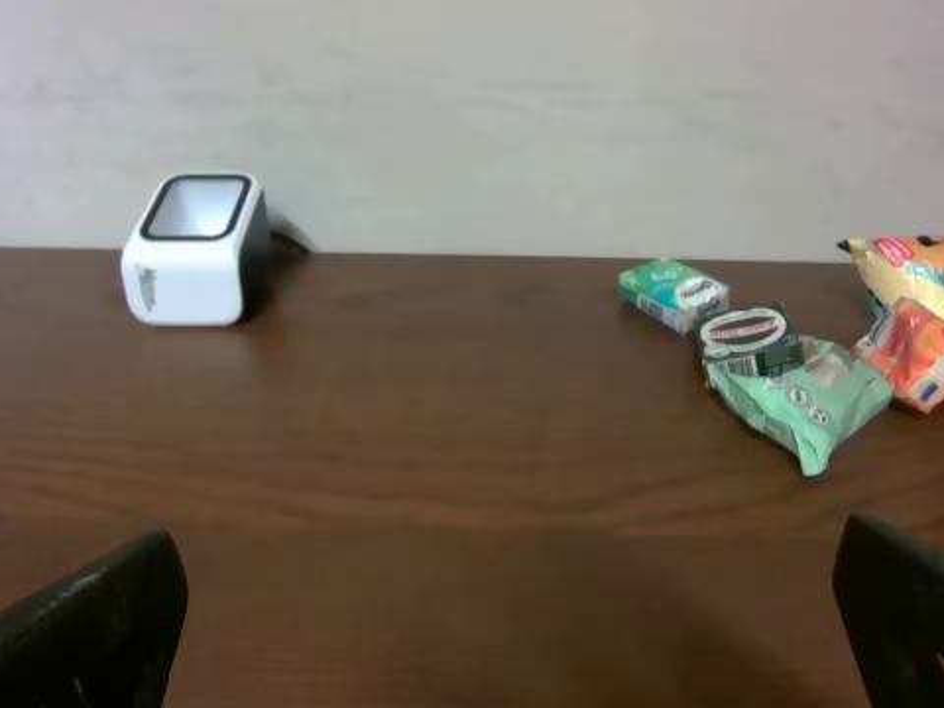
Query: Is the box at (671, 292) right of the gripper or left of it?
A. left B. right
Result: B.
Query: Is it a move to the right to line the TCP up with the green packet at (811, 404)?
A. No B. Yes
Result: B.
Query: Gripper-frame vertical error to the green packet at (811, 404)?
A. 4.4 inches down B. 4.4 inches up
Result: A.
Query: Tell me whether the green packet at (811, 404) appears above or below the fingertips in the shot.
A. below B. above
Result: B.
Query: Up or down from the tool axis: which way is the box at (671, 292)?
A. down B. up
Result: A.
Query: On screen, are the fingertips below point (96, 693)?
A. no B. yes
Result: A.
